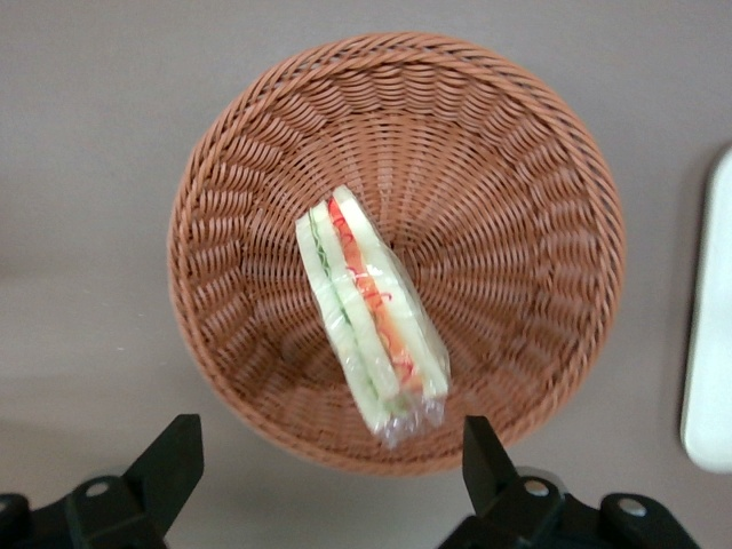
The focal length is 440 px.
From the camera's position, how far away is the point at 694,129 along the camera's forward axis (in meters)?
0.309

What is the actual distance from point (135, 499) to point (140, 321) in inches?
10.96

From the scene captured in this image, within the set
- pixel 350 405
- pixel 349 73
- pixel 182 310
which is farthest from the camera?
pixel 350 405

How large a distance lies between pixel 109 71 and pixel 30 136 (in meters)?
0.077

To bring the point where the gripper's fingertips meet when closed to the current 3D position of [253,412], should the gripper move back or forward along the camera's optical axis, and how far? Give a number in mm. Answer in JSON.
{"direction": "forward", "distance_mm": 150}

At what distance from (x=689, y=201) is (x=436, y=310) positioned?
200 mm

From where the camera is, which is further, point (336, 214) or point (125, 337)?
point (125, 337)

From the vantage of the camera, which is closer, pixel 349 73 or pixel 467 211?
pixel 349 73

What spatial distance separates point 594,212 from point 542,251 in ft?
0.160

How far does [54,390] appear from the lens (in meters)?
0.372

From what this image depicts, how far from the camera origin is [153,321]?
0.354 m

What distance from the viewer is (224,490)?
1.296ft

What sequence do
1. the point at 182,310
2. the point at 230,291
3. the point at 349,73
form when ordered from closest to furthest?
1. the point at 349,73
2. the point at 182,310
3. the point at 230,291

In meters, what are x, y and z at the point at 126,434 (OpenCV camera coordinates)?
(-0.210, 0.133, 0.382)

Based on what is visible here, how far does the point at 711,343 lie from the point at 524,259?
0.173 metres

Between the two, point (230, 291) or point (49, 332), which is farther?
point (49, 332)

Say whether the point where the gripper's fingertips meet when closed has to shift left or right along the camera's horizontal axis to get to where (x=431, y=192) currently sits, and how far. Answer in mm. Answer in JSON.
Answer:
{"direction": "right", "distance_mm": 56}

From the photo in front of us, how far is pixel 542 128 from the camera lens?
263 mm

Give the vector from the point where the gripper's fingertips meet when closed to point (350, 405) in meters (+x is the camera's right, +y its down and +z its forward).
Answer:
(-0.003, 0.047, 0.189)

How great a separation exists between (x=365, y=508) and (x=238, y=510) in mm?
115

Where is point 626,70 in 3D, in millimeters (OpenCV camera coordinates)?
(175, -143, 301)

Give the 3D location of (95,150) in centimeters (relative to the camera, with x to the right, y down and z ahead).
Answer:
(-19.9, -9.5, 32.1)

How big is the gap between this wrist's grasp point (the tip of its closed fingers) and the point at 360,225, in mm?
138

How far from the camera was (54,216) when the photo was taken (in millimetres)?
334

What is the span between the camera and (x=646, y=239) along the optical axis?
33.0cm

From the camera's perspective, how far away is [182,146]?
31.9 centimetres

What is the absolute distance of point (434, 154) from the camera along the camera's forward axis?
1.000 feet
